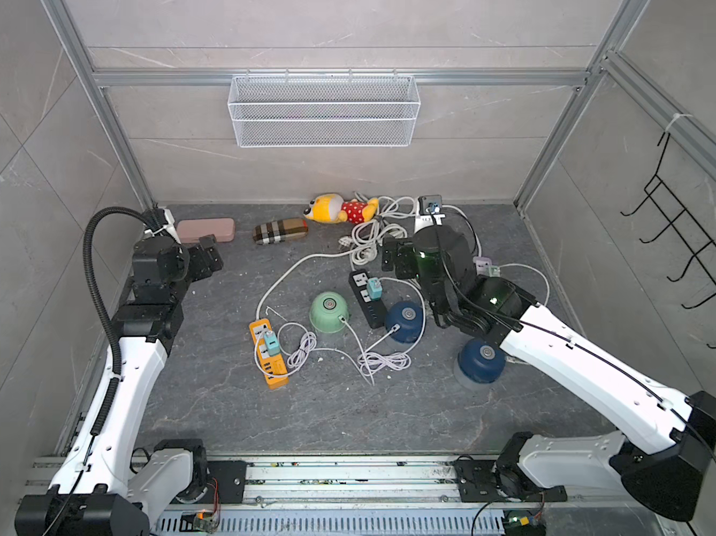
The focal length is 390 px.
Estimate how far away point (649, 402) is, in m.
0.415
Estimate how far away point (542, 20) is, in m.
0.862
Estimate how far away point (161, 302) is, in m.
0.577
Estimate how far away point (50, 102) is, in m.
0.811
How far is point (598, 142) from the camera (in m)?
0.944
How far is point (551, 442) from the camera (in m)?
0.610
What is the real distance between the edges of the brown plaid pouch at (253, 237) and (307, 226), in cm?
16.1
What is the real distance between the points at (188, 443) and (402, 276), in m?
0.469
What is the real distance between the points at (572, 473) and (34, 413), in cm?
94.6
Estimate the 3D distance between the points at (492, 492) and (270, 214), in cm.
86.4
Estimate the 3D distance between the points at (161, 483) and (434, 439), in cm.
53.3
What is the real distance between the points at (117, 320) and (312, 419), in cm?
48.5
